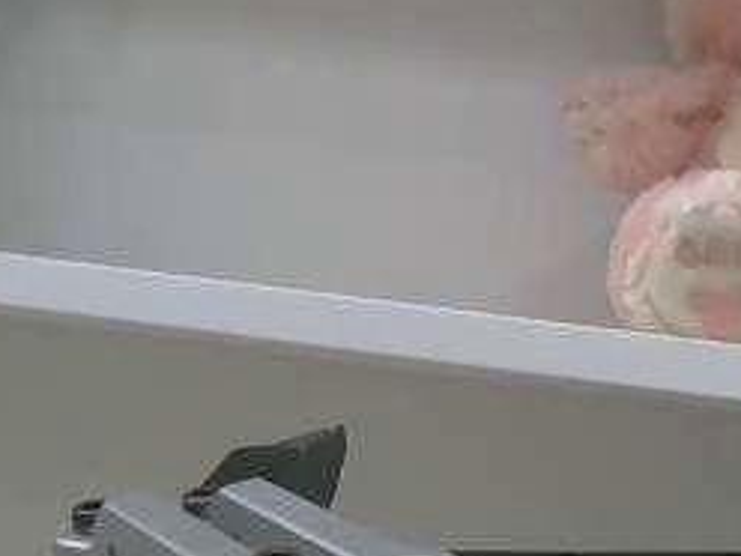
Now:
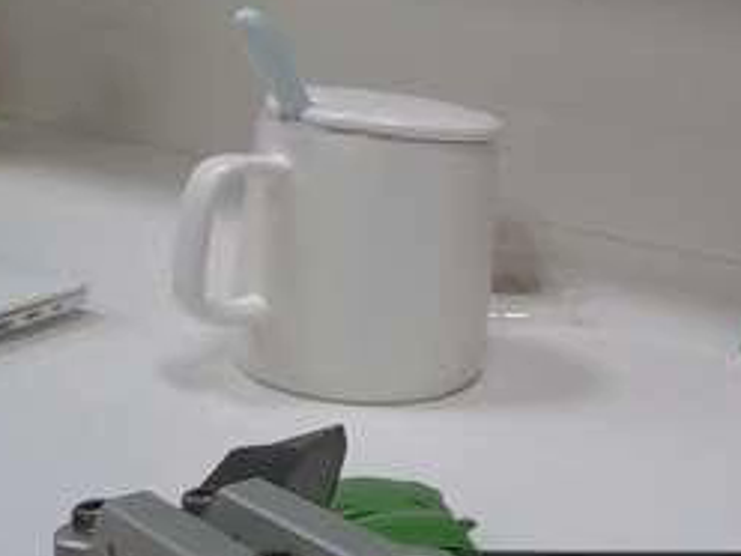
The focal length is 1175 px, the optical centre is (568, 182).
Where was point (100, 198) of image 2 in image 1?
out of view
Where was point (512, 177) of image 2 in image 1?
out of view
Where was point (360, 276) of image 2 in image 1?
out of view
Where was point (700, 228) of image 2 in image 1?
out of view
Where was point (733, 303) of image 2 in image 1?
out of view
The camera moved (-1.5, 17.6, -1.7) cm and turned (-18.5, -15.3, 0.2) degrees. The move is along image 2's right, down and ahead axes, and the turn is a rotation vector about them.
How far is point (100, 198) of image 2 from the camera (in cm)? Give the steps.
Match in image 1: out of view, so can't triangulate
Depth ~ 63.9 cm
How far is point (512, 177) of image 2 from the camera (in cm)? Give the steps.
Match in image 1: out of view, so can't triangulate
Depth ~ 72.9 cm
